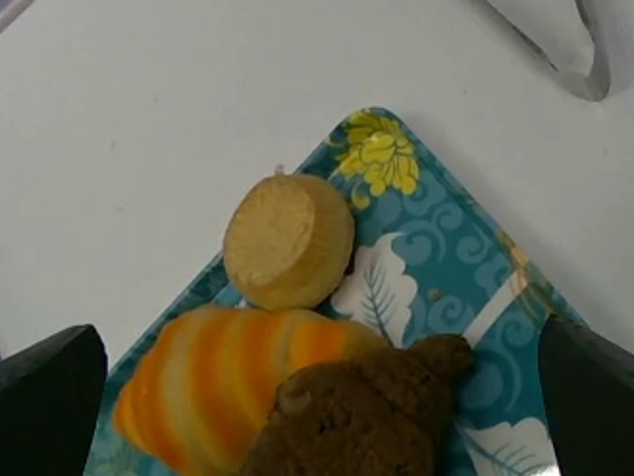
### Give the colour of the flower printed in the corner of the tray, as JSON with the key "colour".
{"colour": "yellow"}

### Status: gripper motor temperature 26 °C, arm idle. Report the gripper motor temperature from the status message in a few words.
It is 26 °C.

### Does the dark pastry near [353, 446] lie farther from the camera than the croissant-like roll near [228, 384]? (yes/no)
No.

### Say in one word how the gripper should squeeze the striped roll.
Gently

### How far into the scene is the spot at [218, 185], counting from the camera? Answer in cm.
43.3cm.

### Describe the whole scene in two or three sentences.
Three items that look like baked goods sit close together on a patterned teal tray: a striped yellow and orange roll, a dark brown piece and a short, round tan piece. The tray rests on a pale surface, with part of a shiny metal object at the upper right. Two black gripper fingers show at the left and right edges.

